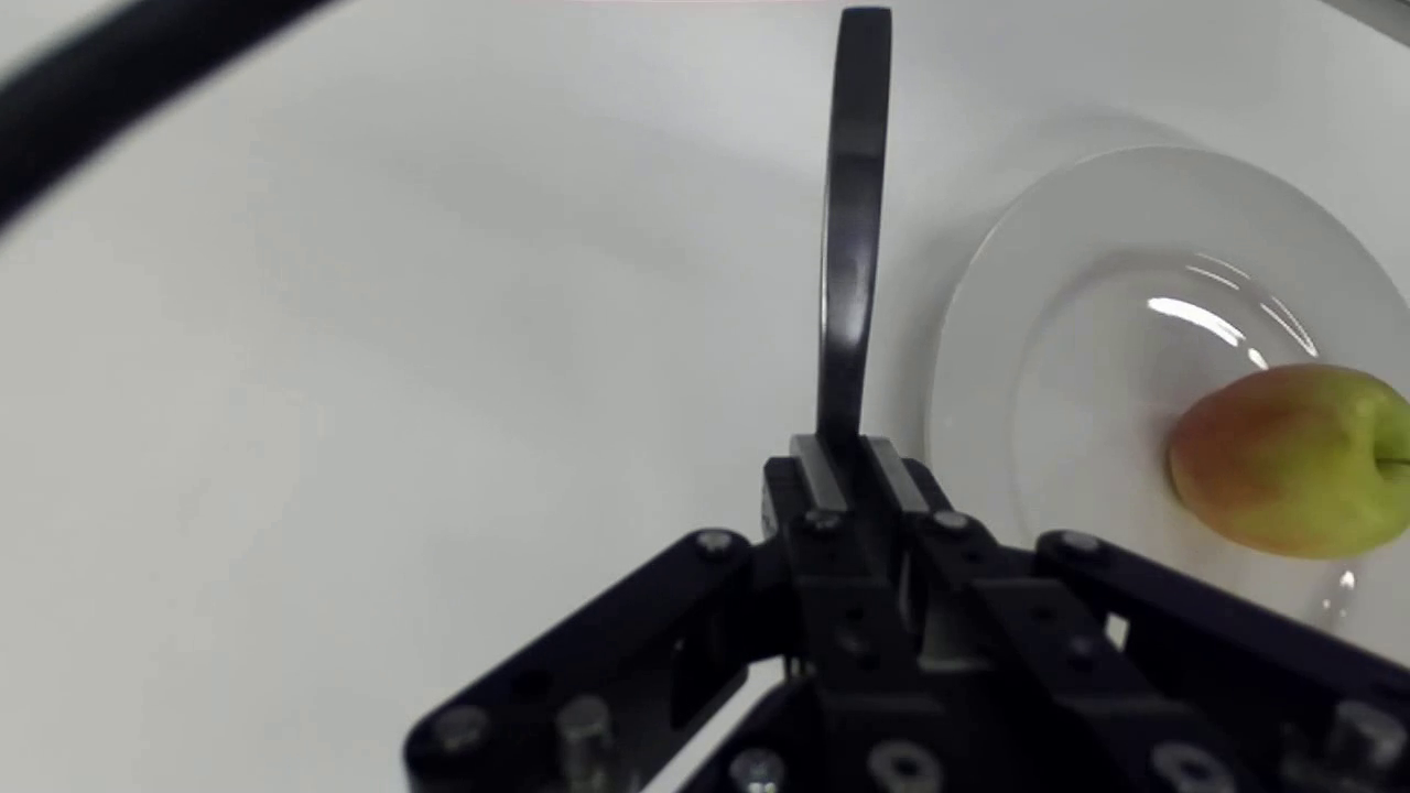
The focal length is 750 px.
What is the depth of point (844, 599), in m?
0.10
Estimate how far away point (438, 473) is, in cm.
23.4
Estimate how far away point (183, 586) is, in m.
0.21
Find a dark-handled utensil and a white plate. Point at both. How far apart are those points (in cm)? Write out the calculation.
Dark-handled utensil: pixel (853, 219), depth ≈ 14.9 cm
White plate: pixel (980, 365), depth ≈ 26.7 cm
Difference in the image plane ≈ 7.4 cm
Depth difference = 26.7 − 14.9 = 11.8 cm
Straight-line distance = √(difference in the image plane² + depth difference²) = √(7.4² + 11.8²) = 13.9 cm
